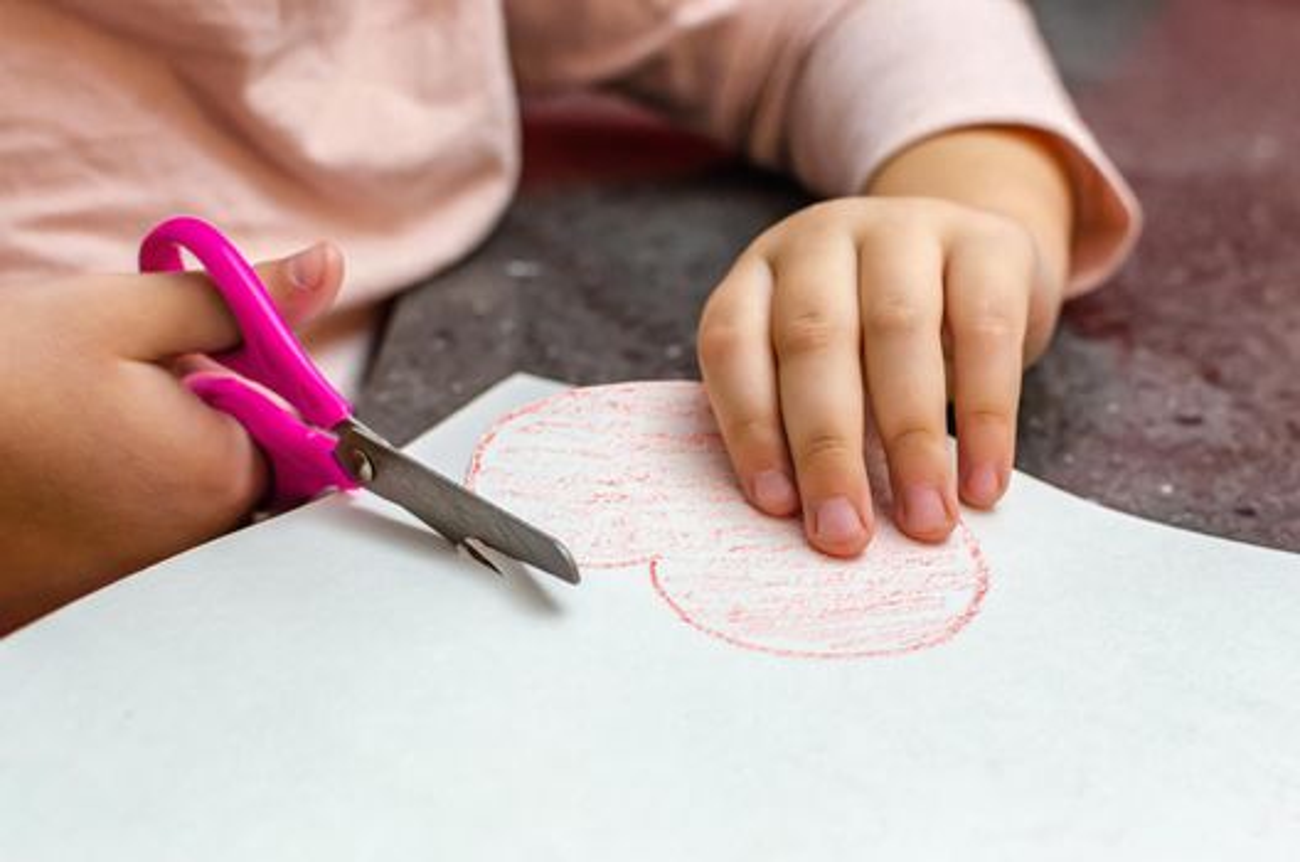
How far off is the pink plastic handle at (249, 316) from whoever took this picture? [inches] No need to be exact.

The pink plastic handle at (249, 316) sits about 19 inches away.

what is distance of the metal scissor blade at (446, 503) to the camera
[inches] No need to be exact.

Approximately 18 inches.

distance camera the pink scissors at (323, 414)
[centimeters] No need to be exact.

It's 47 centimeters away.

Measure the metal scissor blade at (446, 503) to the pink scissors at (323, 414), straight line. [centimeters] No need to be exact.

roughly 4 centimeters

